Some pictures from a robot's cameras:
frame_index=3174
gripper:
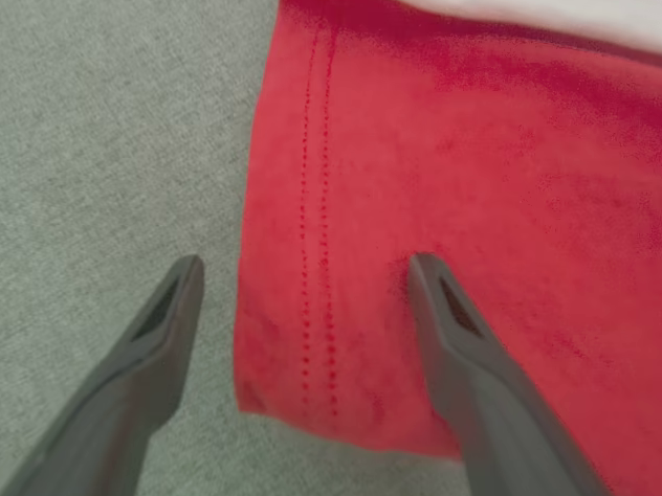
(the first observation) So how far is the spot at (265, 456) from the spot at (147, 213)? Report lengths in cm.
7.5 cm
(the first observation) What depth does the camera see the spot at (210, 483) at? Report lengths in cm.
12.0 cm
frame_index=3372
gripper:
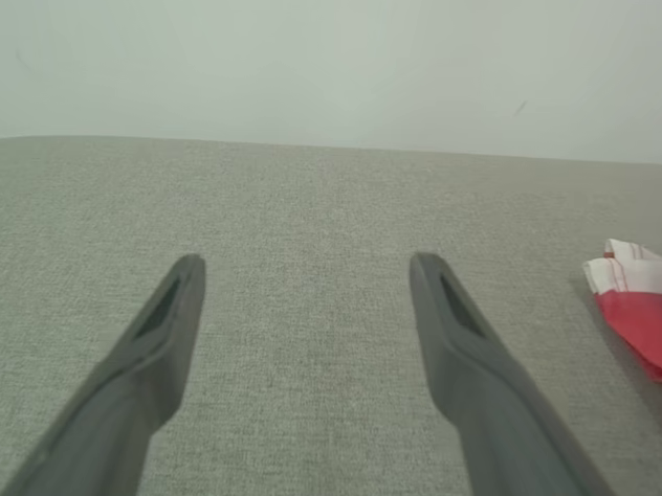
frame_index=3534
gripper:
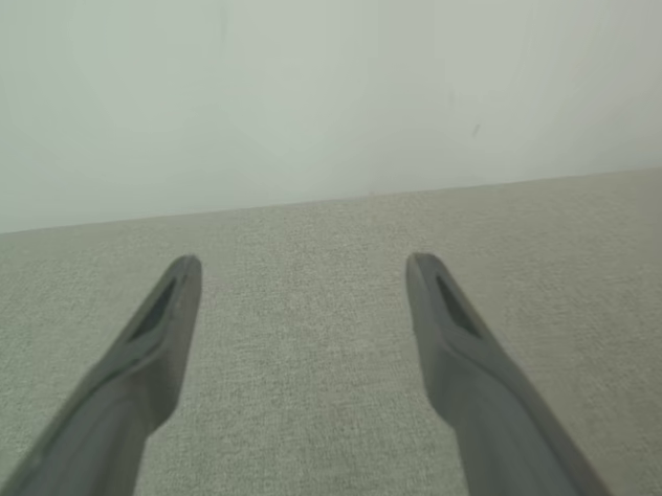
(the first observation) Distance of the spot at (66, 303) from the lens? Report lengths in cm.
13.5 cm
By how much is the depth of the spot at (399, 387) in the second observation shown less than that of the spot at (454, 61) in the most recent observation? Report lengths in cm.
32.0 cm
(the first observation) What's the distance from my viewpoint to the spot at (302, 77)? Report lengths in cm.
15.7 cm
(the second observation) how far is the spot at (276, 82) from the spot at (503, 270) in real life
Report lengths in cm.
39.5 cm
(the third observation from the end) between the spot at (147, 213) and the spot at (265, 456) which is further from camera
the spot at (147, 213)
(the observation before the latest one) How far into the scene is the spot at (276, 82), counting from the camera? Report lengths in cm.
59.5 cm
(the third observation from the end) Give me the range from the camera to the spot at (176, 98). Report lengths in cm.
16.1 cm
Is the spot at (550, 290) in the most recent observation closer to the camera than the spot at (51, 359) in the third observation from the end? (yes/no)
no
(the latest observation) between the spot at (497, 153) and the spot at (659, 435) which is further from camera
the spot at (497, 153)
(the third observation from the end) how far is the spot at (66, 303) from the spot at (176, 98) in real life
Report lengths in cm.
7.2 cm
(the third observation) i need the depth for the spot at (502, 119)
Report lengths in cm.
59.0 cm
